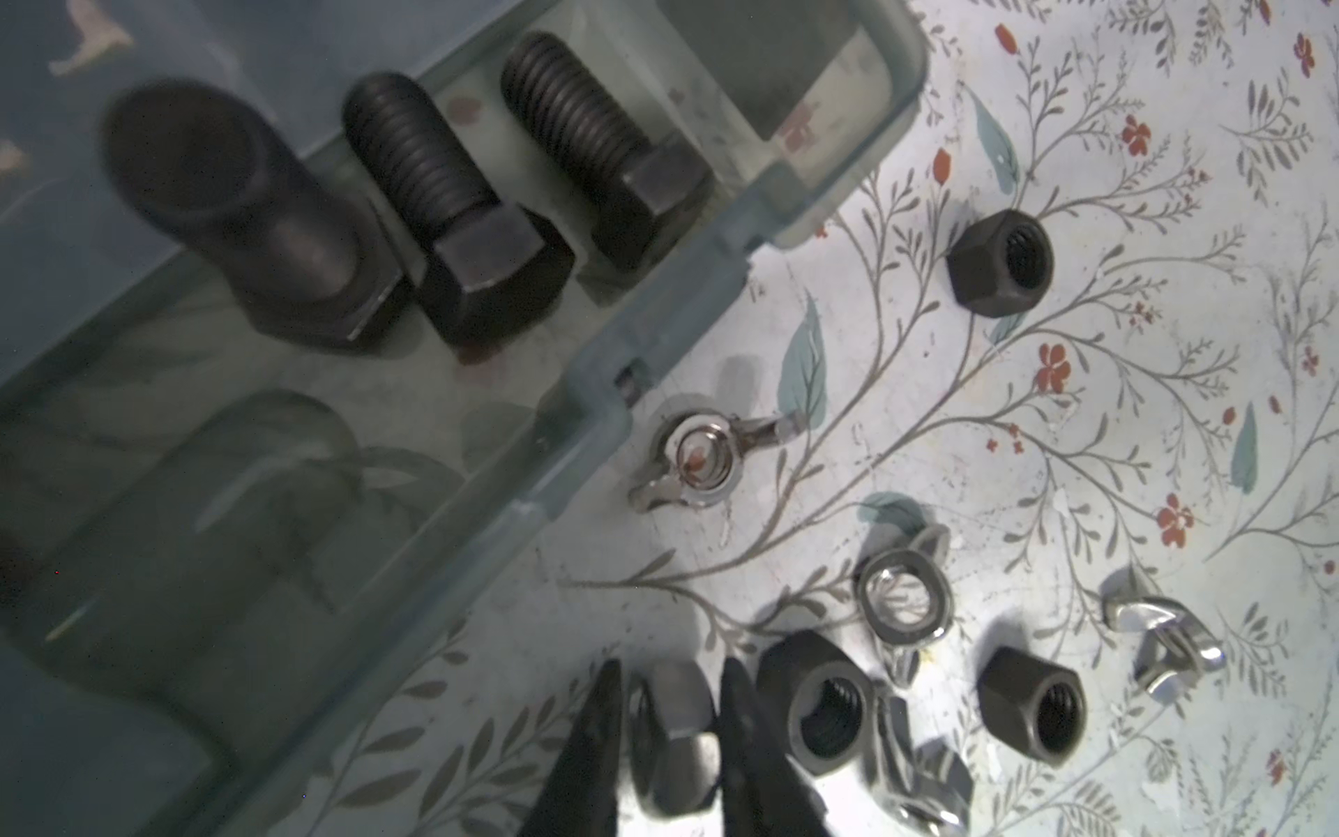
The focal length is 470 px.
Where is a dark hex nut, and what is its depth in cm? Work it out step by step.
Position in the image: (1001, 259)
Opposite edges: (988, 217), (1015, 314)
Span in pixels = √((1015 − 988)² + (314 − 217)²) = 101 px
True span ≈ 2.5 cm
Distance from the camera = focal length × true span ÷ span in pixels = 470 × 2.5 ÷ 101 = 11.6 cm
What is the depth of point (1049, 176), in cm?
14.7
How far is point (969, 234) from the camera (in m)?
0.13
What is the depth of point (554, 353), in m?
0.10
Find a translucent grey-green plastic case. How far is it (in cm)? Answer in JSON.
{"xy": [267, 503], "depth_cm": 8.1}
